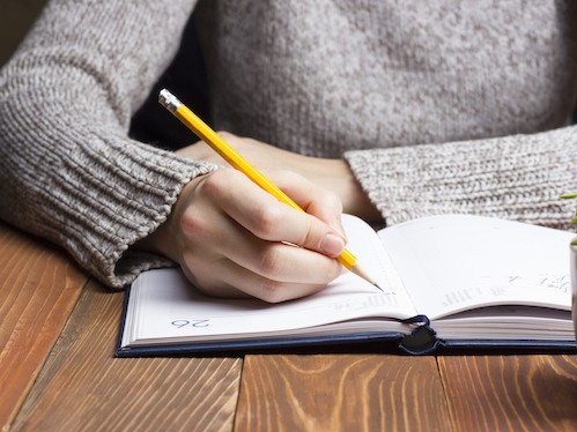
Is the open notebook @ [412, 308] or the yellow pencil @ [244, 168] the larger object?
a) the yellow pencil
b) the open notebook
b
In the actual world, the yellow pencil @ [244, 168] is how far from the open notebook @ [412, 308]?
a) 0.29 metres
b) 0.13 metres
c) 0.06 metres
b
